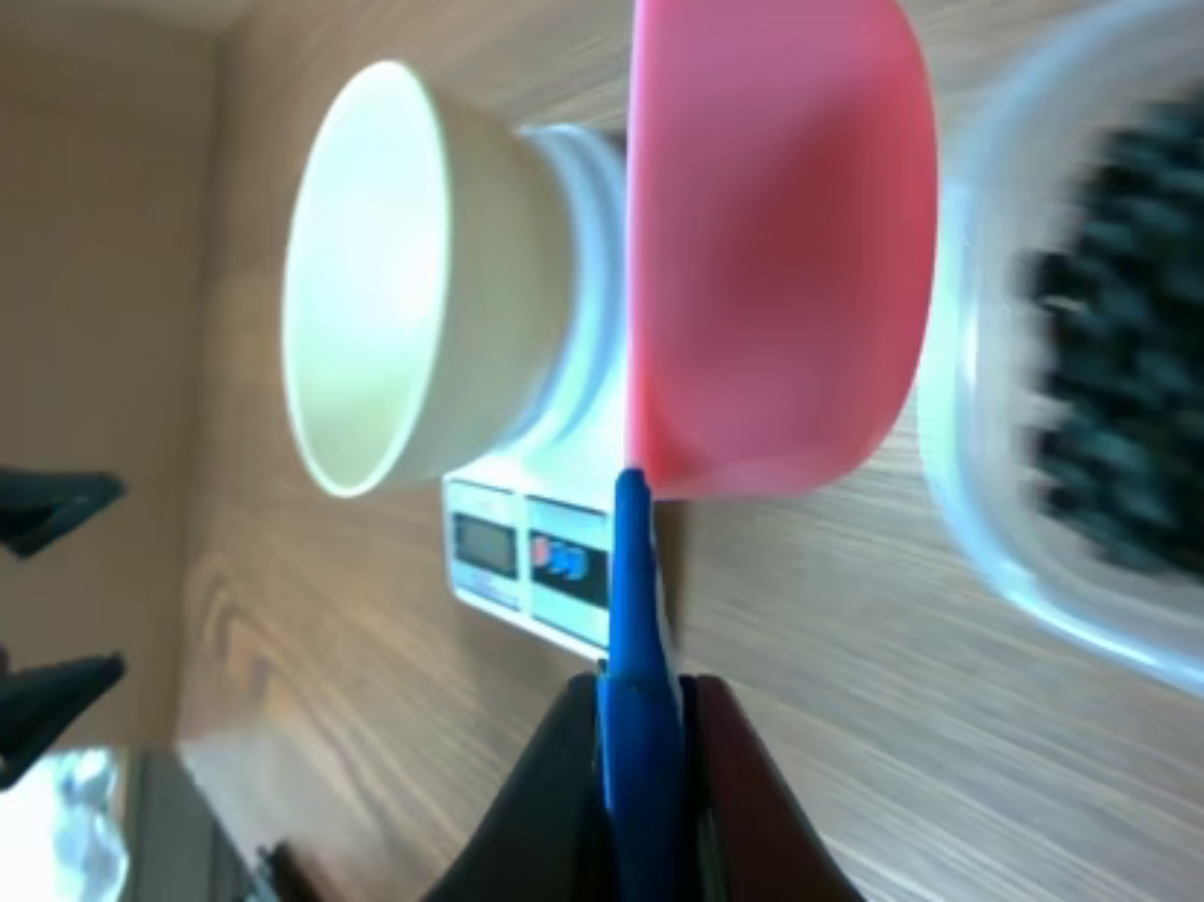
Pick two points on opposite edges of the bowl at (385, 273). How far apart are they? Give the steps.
Real span ≈ 13.8 cm
Opposite edges: (427, 86), (427, 478)
Span in the image = 478 − 86 = 392 px
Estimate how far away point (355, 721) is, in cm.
62.0
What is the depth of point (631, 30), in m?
0.411
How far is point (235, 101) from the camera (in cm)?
98.5
